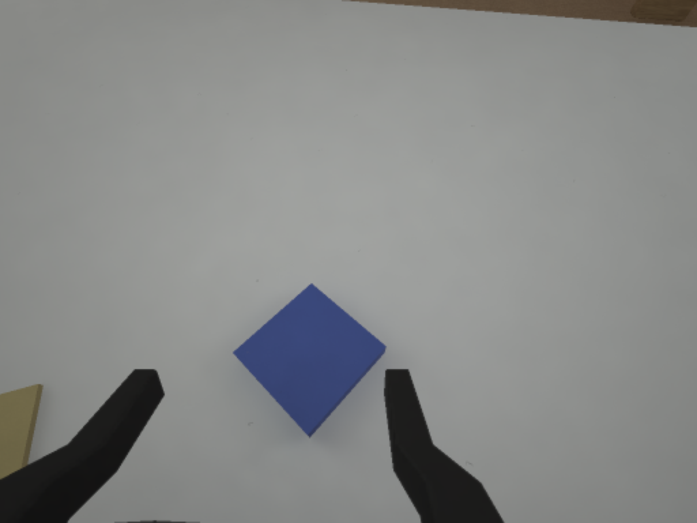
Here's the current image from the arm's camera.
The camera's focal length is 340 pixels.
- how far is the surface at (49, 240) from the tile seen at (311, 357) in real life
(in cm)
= 18.5
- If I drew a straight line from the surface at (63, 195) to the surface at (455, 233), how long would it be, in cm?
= 26.5
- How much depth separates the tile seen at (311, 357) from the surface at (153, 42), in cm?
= 20.0
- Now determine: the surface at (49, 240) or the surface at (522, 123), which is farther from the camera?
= surface at (522, 123)
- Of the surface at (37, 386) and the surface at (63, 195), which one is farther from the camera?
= surface at (63, 195)
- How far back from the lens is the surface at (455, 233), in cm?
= 21.0
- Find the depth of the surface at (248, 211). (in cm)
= 22.1
